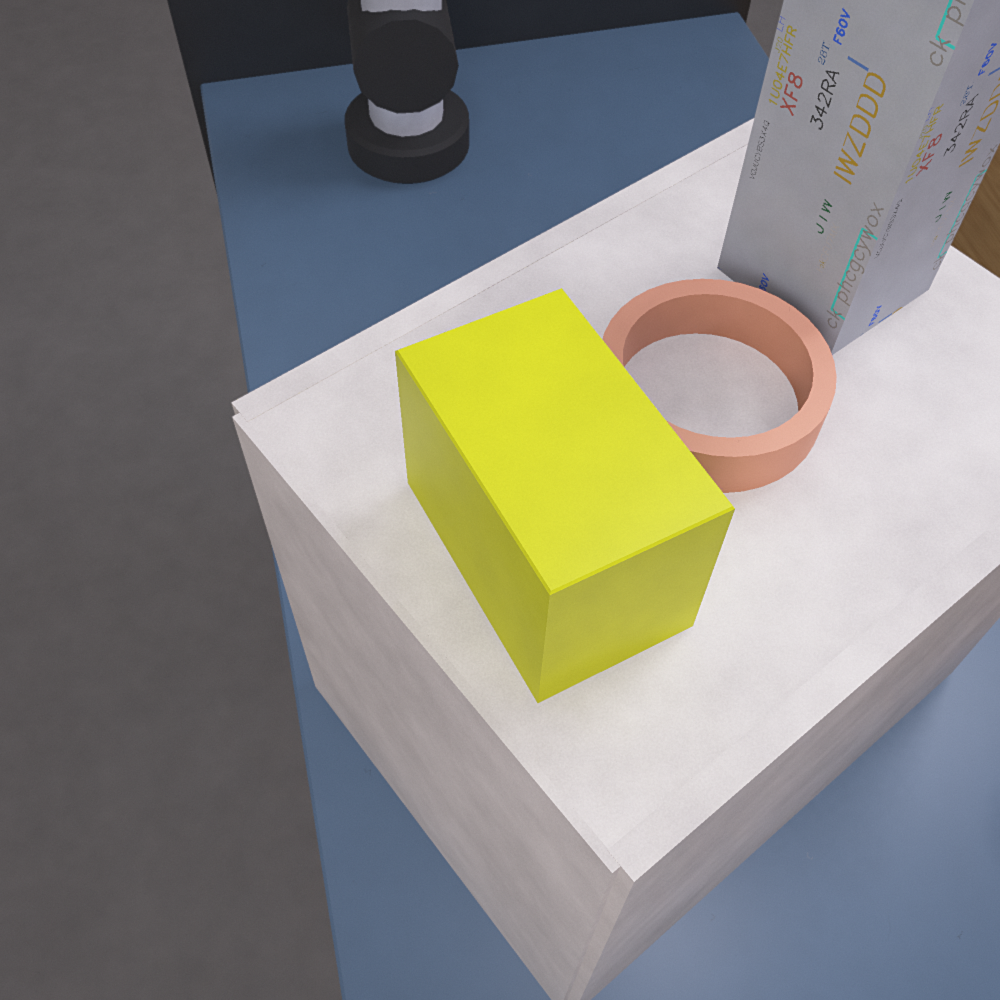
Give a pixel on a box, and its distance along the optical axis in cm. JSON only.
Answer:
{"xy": [557, 490], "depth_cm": 32.0}

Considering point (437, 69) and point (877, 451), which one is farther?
point (437, 69)

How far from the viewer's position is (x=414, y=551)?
1.306ft

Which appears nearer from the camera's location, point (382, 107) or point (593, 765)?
point (593, 765)

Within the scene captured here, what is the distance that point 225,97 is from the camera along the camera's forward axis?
3.228 ft

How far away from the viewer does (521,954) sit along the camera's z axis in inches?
21.90

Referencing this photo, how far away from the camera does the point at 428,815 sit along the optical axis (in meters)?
0.563

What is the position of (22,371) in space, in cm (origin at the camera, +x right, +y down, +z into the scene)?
(-79.2, -21.3, 175.2)

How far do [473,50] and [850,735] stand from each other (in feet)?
2.609

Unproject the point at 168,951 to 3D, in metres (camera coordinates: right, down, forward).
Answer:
(-0.393, 0.535, 1.251)

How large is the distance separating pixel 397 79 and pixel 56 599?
993 millimetres

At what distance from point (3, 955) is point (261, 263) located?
913 millimetres

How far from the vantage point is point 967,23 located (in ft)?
1.081

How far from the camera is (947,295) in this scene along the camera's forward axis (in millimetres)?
479

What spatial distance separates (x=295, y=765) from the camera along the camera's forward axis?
1.381 metres

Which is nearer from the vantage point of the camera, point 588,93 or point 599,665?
point 599,665

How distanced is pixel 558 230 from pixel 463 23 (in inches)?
24.11

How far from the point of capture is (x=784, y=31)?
1.265 ft
